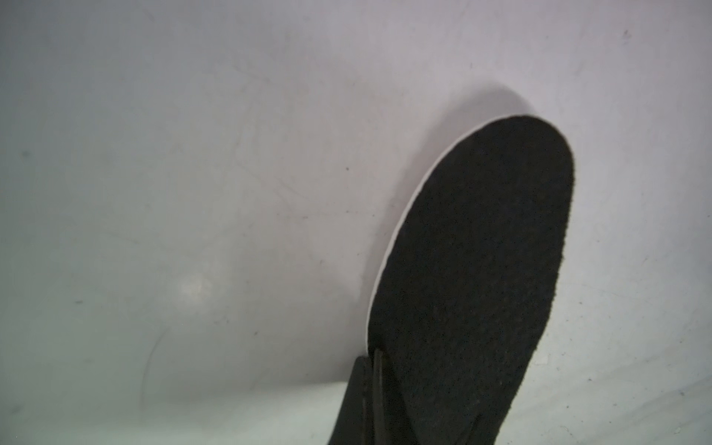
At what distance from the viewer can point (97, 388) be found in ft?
0.23

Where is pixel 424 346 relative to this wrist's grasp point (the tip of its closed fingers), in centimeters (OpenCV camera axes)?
(2.3, -0.6, 0.1)

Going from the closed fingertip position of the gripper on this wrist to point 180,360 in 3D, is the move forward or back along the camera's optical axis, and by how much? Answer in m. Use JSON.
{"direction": "back", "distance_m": 0.019}

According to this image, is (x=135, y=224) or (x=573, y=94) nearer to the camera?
(x=135, y=224)

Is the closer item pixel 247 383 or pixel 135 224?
pixel 135 224

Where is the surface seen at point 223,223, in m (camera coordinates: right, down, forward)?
(-0.040, 0.000, 0.070)

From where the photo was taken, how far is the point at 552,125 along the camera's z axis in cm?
9.3

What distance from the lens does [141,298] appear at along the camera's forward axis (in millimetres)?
69

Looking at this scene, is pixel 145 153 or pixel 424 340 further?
pixel 424 340

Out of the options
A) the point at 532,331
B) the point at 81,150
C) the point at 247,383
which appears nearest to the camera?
the point at 81,150

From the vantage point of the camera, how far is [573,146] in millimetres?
100

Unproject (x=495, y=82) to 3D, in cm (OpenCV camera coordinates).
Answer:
(4.3, -4.4, 8.3)

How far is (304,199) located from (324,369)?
6.0cm

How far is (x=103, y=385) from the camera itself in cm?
7.1

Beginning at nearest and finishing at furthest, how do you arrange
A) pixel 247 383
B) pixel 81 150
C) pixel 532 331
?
pixel 81 150 → pixel 247 383 → pixel 532 331

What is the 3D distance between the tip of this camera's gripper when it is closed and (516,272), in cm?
6.9

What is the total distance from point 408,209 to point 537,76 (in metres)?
0.06

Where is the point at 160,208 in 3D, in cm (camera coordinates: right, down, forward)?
(-5.4, -0.3, 6.5)

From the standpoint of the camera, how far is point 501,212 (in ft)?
0.30

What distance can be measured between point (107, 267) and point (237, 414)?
6.0 centimetres

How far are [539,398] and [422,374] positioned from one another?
91 millimetres

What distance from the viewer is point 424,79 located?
7.6 centimetres

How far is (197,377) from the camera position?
0.08 m

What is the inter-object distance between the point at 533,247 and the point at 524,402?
9.0 centimetres

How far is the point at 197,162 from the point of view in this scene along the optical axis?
6.5cm

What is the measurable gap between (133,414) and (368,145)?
10.5cm

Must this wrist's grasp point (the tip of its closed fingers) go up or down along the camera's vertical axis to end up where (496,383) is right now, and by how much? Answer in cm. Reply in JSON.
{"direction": "down", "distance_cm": 2.1}
